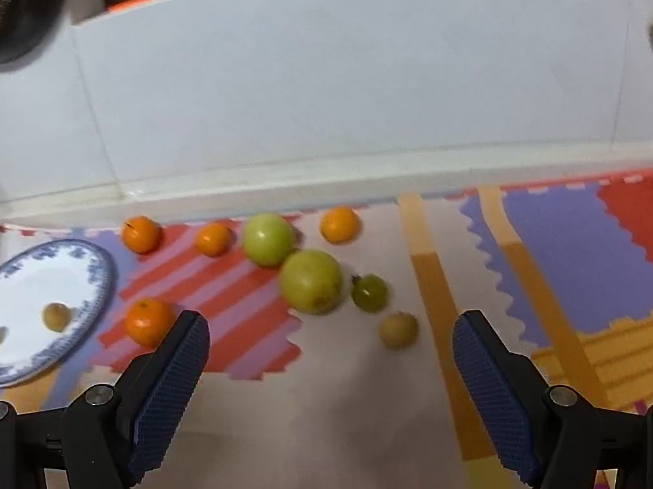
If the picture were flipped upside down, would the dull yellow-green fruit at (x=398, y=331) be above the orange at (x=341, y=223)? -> Yes.
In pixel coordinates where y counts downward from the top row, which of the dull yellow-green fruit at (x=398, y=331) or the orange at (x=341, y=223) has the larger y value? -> The dull yellow-green fruit.
